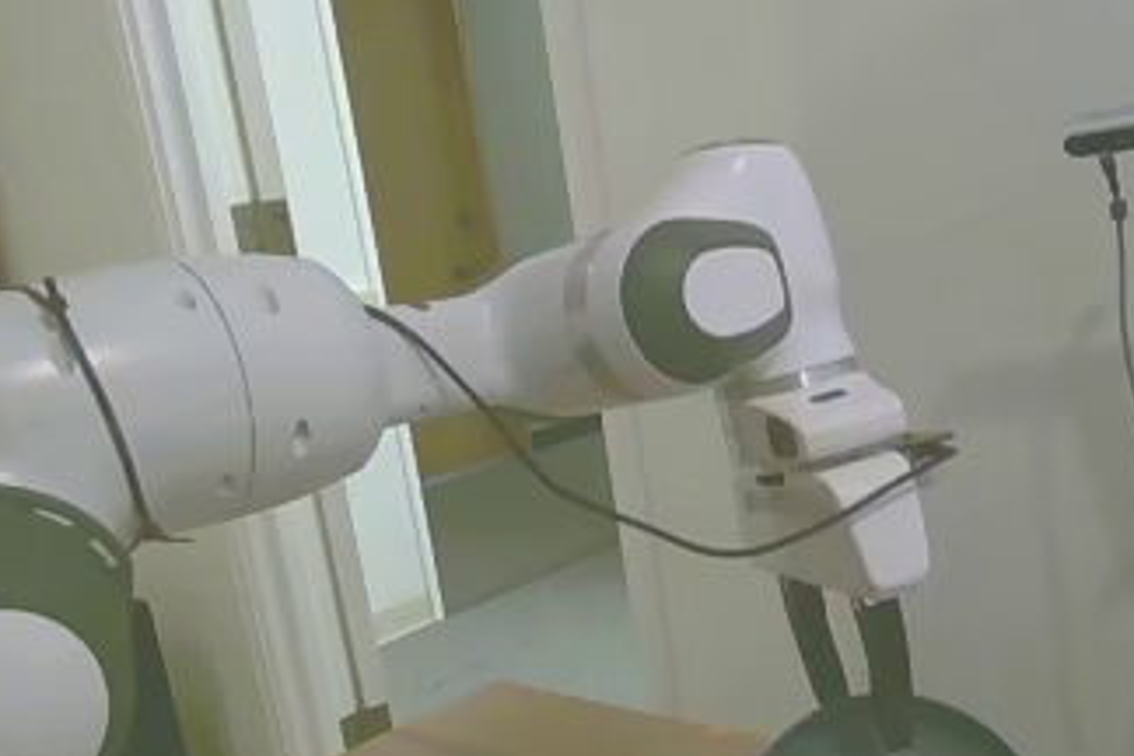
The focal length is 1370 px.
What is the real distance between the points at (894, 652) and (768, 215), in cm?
25.2
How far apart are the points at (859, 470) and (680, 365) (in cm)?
11.0
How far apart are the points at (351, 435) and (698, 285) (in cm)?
20.7
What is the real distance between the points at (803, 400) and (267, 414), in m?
0.317
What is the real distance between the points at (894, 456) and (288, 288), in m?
0.328
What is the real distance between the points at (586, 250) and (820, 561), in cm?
21.8
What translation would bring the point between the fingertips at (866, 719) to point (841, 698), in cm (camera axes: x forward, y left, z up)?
3.8, 1.1, 0.8
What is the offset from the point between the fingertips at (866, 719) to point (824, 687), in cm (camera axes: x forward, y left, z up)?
3.4, 2.2, 1.5
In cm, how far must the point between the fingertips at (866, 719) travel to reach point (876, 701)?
5.5
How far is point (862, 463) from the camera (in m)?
0.724
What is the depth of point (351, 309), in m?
0.564
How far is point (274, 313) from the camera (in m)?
0.533
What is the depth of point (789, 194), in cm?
75.2
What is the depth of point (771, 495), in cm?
83.4
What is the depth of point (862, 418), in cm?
72.4
